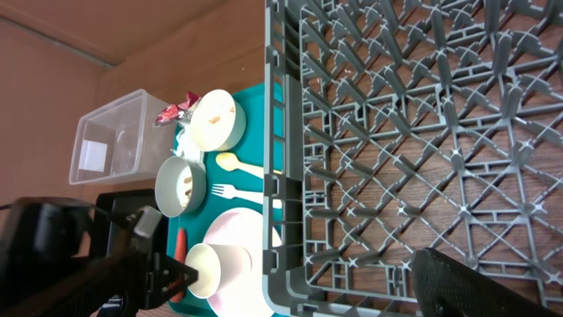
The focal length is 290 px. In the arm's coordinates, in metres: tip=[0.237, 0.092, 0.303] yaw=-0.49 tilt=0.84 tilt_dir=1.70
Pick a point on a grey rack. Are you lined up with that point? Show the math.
Grey rack: pixel (398, 106)
Going straight down, the gripper lands at: (415, 233)
Error right in the image: about -0.007 m
Error up in the image: about 0.164 m
Image right, in the arm's axes = (cos(yaw), sin(yaw)) = (cos(-0.49), sin(-0.49)) = (0.882, -0.471)
Image up, in the arm's axes = (-sin(yaw), cos(yaw)) = (0.471, 0.882)
Move = error right * image right + error up * image up = -0.007 * (0.882, -0.471) + 0.164 * (0.471, 0.882) = (0.071, 0.148) m
New position = tip + move = (0.237, 0.092) + (0.071, 0.148) = (0.308, 0.240) m
Distance to move = sqrt(0.071^2 + 0.148^2) = 0.164 m
Lined up (within 0.02 m)? 0.164 >= 0.02, so no
